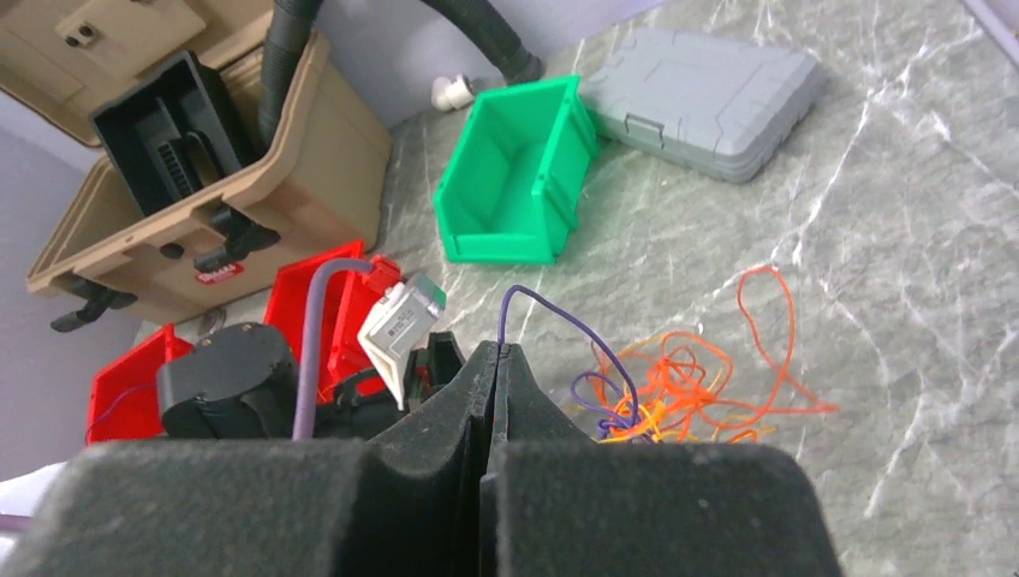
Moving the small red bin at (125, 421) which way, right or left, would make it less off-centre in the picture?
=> right
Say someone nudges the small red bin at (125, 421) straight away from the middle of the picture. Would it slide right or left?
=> left
